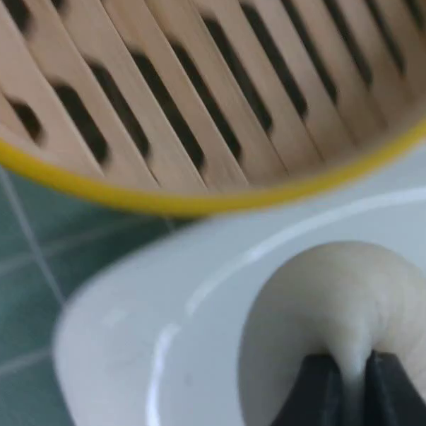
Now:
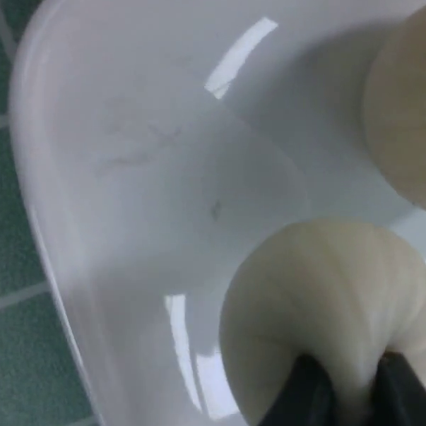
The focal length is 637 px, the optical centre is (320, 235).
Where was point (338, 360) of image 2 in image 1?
moved
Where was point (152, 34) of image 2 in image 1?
[115, 278]
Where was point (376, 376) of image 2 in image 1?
on the gripper
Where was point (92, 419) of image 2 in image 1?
out of view
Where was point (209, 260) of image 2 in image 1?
[173, 404]
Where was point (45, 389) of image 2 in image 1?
out of view
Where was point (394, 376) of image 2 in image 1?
on the gripper
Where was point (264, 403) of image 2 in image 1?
on the gripper
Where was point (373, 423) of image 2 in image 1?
on the gripper
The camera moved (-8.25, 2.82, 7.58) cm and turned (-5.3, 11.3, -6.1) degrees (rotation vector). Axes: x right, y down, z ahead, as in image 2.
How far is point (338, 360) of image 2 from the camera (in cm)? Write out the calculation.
Same point in image 1: it moved, so can't triangulate
Depth: about 10.1 cm
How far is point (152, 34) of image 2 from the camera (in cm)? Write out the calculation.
Same point in image 1: (115, 278)
Lens distortion: small
Corrected for the turn = (115, 278) rotated by (5.3, -11.3, 6.1) degrees = (-35, 189)
Disparity in x = -35 - 152 = -187 px
Pixels from centre = -35 - 320 = -355 px
Depth = (focal length * move right - pixels from centre * move ahead) / disparity = (637 * (-8.25) - (-355) * 7.58) / (-187) = (-5255.25 - (-2690.9)) / (-187) = -2564.35 / (-187) = 13.7 cm
